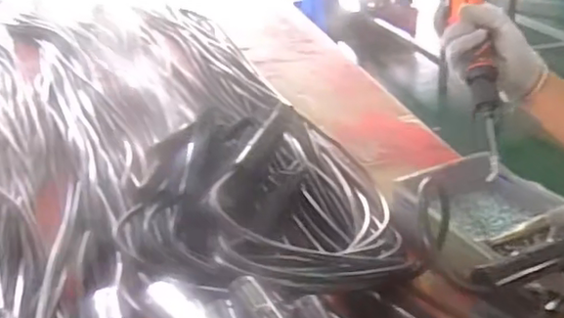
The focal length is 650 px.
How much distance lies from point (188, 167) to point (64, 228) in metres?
0.176

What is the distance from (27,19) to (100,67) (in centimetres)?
46.0

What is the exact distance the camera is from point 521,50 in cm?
80.3

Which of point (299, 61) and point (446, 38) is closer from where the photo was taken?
point (446, 38)

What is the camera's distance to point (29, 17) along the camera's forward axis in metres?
1.761

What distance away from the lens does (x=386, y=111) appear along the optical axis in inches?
46.28

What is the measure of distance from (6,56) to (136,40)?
295 mm

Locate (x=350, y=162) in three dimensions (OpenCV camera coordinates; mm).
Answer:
(102, 6, 967)

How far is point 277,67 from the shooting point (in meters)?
1.429

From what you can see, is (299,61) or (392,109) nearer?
(392,109)

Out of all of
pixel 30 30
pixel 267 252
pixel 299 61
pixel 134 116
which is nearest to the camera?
pixel 267 252

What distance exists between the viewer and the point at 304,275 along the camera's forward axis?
0.669 metres

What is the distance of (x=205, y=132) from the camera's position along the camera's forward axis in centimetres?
87.4

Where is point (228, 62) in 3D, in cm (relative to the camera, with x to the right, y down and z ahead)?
(-11.5, -20.7, 138.7)

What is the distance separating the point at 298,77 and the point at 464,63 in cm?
59.2

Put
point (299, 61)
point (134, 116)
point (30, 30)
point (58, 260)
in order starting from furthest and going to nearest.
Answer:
1. point (30, 30)
2. point (299, 61)
3. point (134, 116)
4. point (58, 260)

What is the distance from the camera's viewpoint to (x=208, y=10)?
1798mm

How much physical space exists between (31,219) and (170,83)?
0.530m

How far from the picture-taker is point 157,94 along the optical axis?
4.164 ft

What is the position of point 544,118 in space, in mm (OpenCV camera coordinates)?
(380, -58, 941)

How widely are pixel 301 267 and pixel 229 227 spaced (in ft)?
0.291

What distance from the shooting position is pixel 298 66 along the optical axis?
1.430 metres

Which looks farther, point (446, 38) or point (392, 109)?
point (392, 109)
